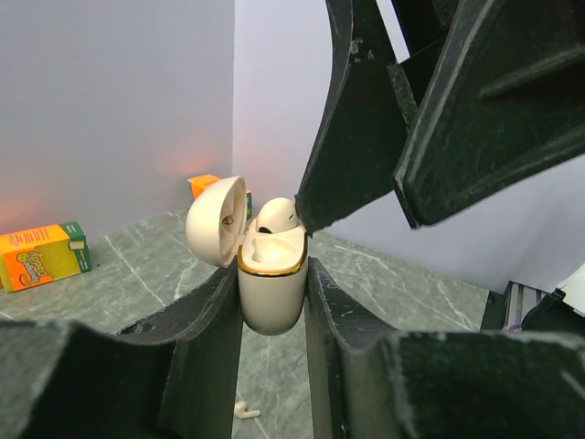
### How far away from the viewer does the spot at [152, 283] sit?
61 centimeters

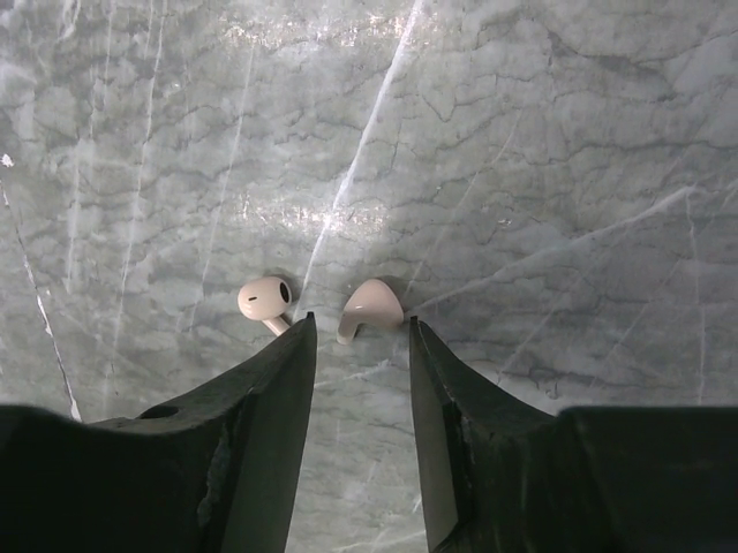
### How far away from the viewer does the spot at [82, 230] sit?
19 centimeters

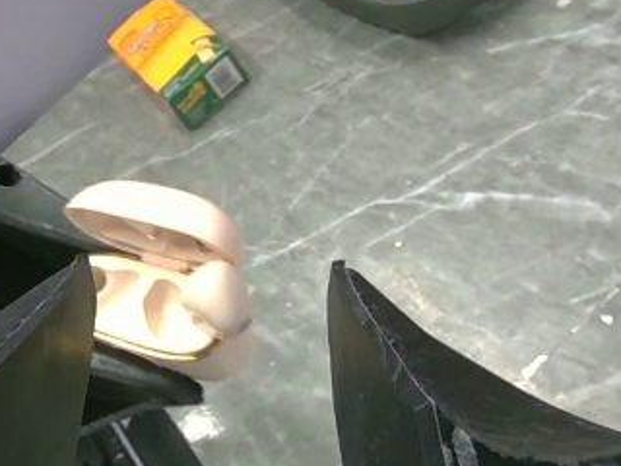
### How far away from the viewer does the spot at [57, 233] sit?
22 centimeters

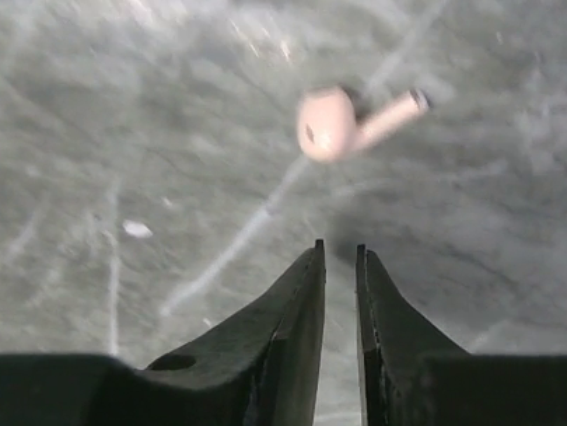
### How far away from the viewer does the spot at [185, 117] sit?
15 centimeters

